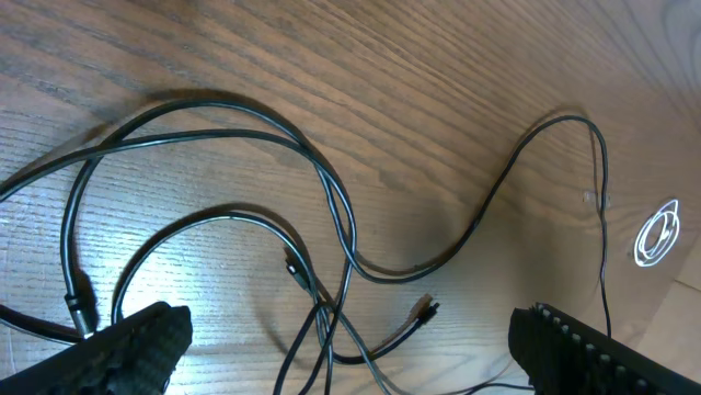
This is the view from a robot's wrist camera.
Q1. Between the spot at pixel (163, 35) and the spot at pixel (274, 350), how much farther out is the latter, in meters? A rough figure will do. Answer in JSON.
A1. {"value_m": 0.10}

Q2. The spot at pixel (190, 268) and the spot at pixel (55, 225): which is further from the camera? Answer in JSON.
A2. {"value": "spot at pixel (190, 268)"}

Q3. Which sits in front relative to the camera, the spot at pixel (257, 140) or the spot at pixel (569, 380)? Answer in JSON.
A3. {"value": "spot at pixel (569, 380)"}

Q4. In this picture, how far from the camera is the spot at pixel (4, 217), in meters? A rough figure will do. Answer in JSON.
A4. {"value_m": 0.17}

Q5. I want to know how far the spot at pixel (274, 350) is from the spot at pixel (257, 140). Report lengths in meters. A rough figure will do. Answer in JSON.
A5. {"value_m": 0.16}

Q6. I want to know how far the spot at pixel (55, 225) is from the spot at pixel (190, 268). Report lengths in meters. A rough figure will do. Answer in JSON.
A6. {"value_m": 0.07}

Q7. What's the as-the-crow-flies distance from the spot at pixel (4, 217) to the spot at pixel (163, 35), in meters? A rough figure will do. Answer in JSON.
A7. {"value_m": 0.11}

